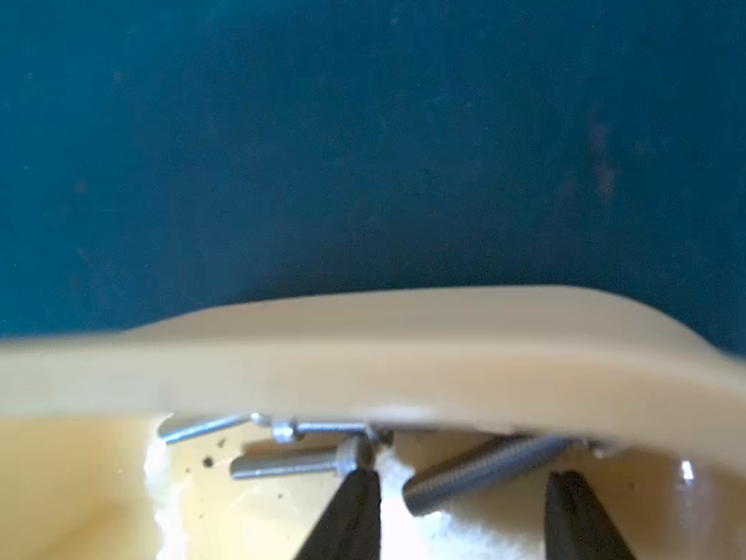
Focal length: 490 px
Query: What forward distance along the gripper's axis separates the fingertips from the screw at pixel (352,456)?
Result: 0.9 centimetres
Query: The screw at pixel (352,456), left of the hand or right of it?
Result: left
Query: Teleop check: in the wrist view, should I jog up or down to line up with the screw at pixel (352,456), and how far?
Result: up: 0.2 centimetres
